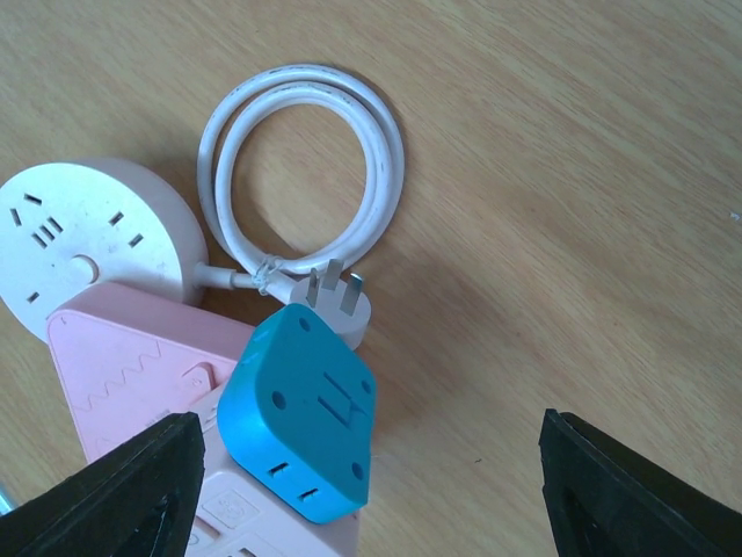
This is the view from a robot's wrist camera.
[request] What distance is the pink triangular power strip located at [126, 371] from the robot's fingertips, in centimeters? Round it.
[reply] It measures 14 cm.
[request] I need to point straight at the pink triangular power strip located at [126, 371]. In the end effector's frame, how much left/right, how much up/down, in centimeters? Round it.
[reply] Move the gripper 11 cm to the left and 5 cm down.
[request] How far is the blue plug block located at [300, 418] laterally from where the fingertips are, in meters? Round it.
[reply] Close to 0.02 m to the left.
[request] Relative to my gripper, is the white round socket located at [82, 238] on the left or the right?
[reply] Left, judging by the image.
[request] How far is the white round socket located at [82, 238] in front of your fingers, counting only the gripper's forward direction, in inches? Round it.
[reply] 5 in in the pointing direction.
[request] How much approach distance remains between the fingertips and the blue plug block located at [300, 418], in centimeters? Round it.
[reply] Around 3 cm forward.
